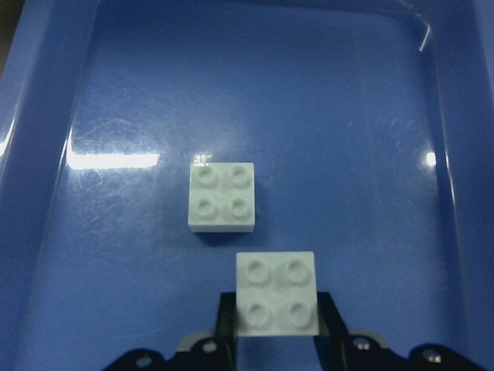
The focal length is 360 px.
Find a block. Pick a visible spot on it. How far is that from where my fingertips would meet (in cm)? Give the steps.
Where the fingertips would meet: pixel (275, 317), depth: about 16.0 cm
Block: pixel (276, 294), depth: about 14.3 cm
Forward = object depth - fingertip depth = 14.3 - 16.0 = -1.7 cm
Right of the fingertips: about -0.1 cm
Down from the fingertips: about -1.5 cm
Total distance = sqrt(forward^2 + right^2 + down^2) = sqrt((-1.7)^2 + (-0.1)^2 + (-1.5)^2) = 2.3 cm
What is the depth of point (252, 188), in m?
0.174
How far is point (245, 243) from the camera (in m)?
0.186
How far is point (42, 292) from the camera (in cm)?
17.4
